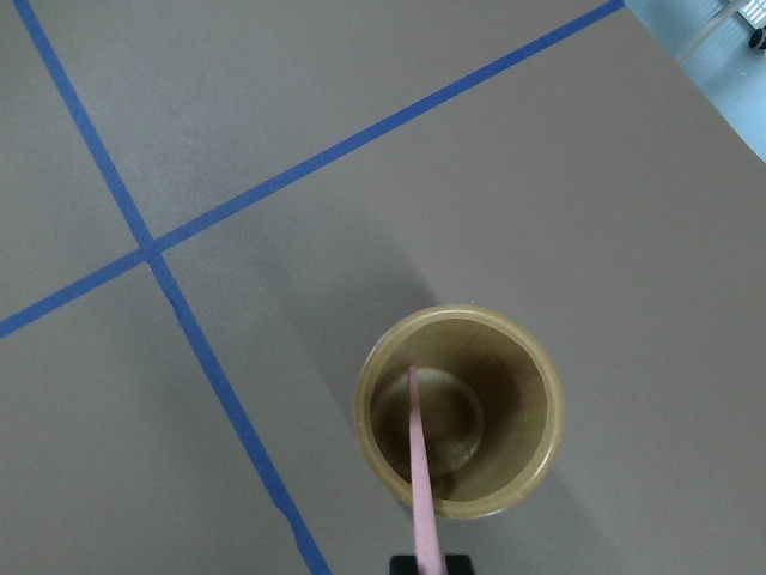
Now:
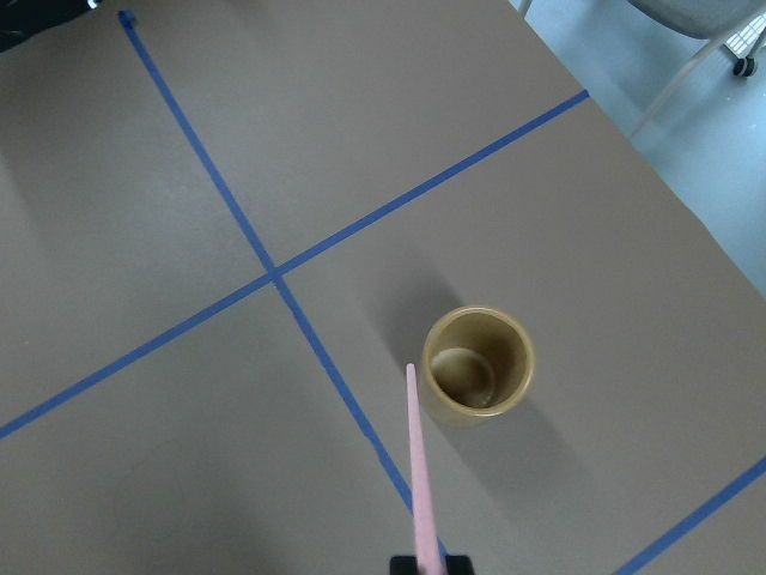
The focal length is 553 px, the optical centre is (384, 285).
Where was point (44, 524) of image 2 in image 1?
out of view
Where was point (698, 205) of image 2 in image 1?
hidden
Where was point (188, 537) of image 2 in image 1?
out of view
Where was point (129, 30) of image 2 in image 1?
out of view
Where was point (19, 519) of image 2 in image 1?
out of view
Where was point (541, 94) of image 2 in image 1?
out of view
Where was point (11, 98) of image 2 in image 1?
out of view
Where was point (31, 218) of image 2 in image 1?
out of view
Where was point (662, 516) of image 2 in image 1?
out of view
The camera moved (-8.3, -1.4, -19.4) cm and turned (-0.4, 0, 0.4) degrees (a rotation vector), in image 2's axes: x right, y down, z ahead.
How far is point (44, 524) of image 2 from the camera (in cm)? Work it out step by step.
In image 1: out of view, so can't triangulate
Estimated depth ≈ 48.4 cm
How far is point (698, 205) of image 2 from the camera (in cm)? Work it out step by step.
In image 1: hidden, so can't triangulate
Estimated depth ≈ 147.9 cm
